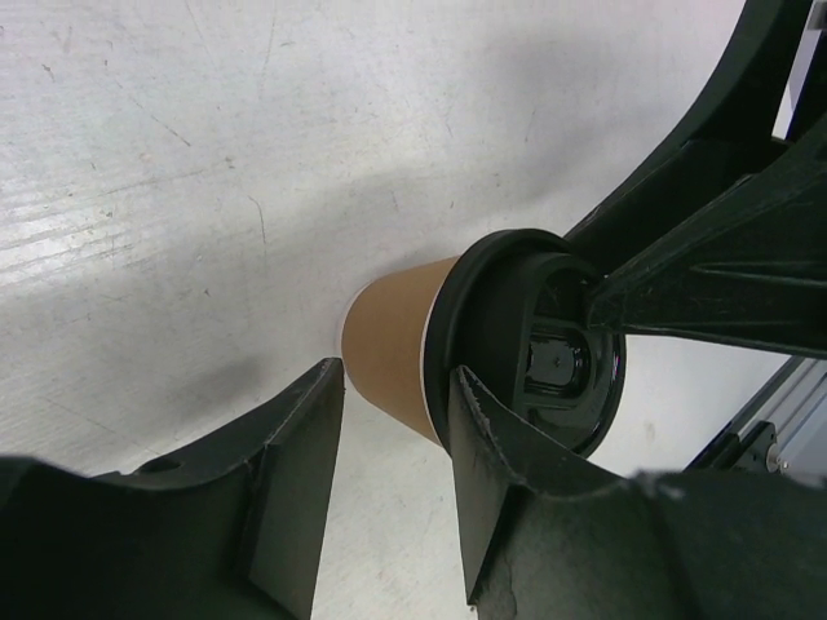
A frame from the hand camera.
If we only count the gripper's forward direction, how far is the brown paper cup at pixel <385, 322> from the fingertips? -> ~38 millimeters
How far sideways must you move the gripper to be aligned with the brown paper cup at pixel <385, 322>? -> 5 millimeters left
